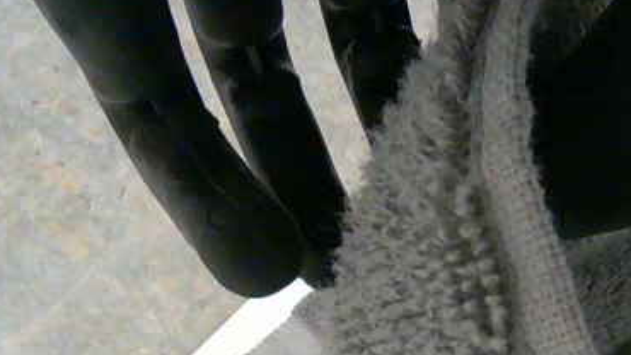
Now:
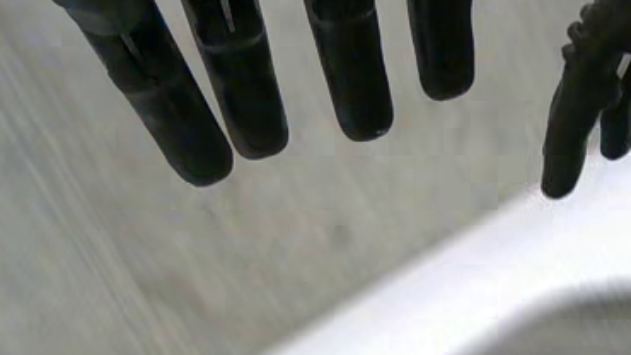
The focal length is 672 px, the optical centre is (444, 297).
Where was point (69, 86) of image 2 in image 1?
out of view
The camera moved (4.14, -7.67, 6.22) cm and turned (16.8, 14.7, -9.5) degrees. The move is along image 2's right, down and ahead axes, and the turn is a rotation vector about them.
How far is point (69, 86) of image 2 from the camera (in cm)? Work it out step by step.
Match in image 1: out of view, so can't triangulate
Depth by eye ≈ 56.5 cm
